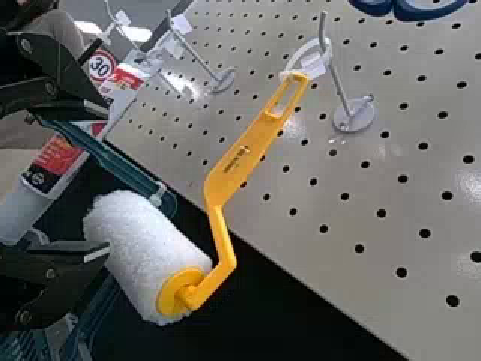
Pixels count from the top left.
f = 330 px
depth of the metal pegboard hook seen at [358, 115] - 26.8 centimeters
